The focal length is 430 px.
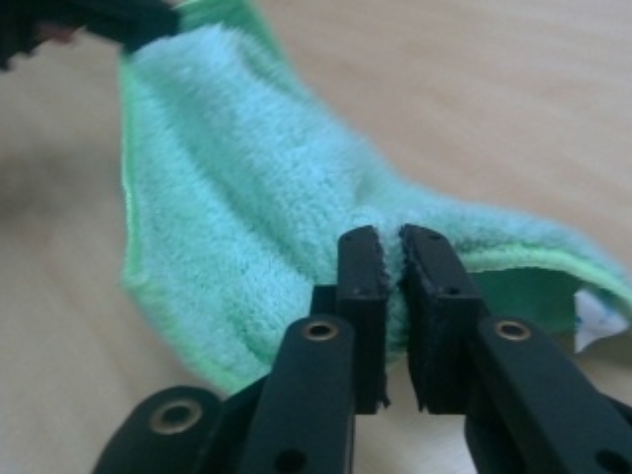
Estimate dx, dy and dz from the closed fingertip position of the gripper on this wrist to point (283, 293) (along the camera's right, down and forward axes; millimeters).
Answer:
(-26, 5, -6)

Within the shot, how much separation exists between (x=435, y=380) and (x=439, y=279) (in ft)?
0.059

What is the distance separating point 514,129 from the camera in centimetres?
25.1

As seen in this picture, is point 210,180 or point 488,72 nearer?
point 210,180

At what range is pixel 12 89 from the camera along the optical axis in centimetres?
39.3

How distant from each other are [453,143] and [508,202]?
57mm

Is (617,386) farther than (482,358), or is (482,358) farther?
(617,386)

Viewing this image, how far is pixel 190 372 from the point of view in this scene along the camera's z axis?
0.181 metres

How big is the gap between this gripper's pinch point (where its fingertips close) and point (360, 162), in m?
0.036

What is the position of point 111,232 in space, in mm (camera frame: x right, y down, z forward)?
(-113, -3, 248)

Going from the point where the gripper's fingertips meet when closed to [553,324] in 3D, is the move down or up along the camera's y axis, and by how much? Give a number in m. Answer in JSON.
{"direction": "down", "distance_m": 0.024}

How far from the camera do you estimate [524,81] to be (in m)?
0.283

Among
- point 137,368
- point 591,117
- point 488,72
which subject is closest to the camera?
point 137,368

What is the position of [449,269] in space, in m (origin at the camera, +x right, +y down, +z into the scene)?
(0.026, 0.006, 0.081)

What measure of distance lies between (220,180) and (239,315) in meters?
0.053

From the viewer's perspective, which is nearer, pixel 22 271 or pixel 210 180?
pixel 210 180

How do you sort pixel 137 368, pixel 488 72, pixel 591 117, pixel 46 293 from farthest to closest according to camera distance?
pixel 488 72, pixel 591 117, pixel 46 293, pixel 137 368

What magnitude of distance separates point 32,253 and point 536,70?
33.9 cm

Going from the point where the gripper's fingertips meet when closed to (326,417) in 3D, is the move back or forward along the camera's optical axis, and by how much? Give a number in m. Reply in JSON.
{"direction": "back", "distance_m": 0.058}

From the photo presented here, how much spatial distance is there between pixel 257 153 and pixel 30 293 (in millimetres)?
164

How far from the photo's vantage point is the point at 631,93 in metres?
0.257

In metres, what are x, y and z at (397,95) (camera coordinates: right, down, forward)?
(0.057, -0.098, 0.295)

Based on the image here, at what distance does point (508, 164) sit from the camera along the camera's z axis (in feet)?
0.758

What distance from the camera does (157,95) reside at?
0.169 m

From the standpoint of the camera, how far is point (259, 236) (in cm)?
12.2

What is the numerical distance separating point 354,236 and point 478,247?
0.112 feet

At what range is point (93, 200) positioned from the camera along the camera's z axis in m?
0.270
